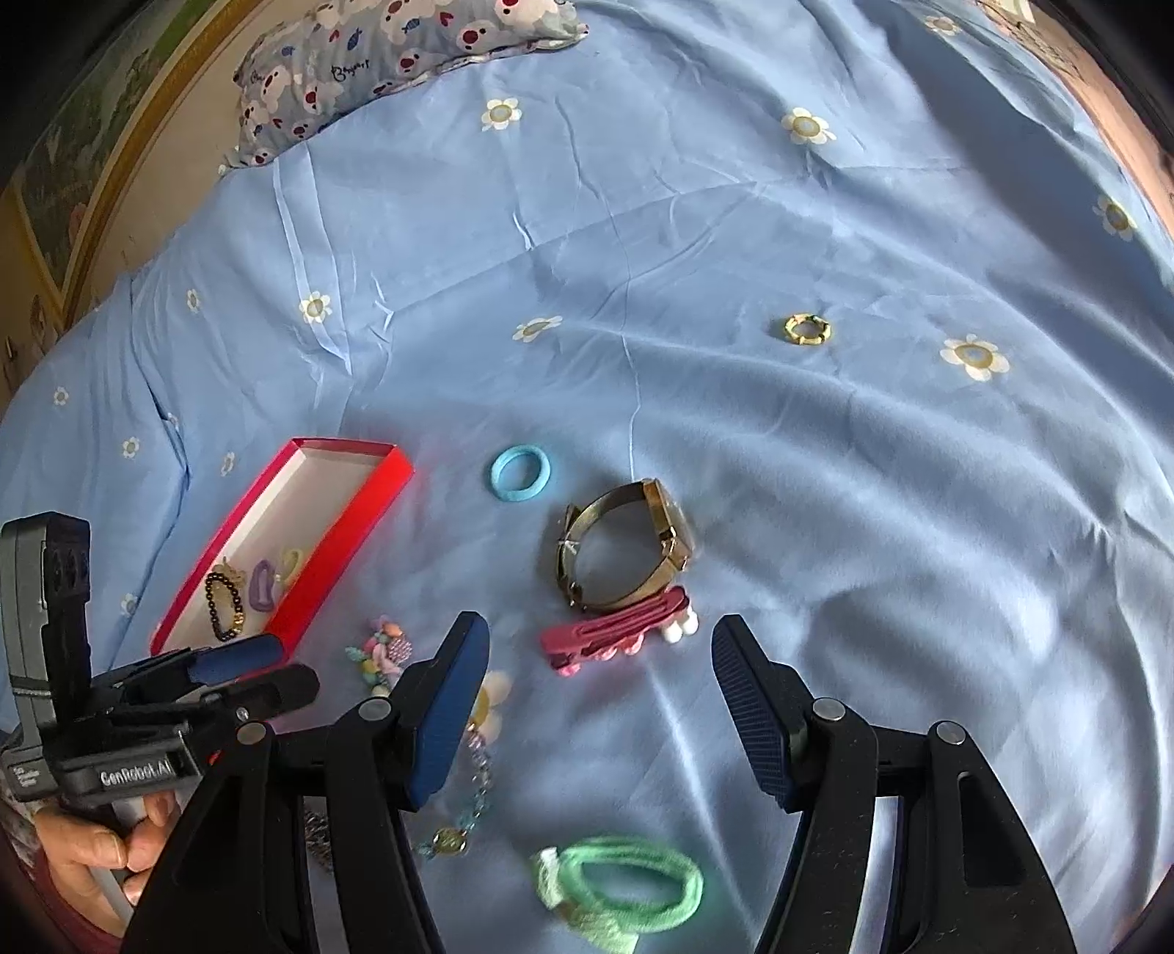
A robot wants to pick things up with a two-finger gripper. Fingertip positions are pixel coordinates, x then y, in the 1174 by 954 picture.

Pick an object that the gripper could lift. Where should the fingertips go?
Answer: [[630, 534], [705, 511]]

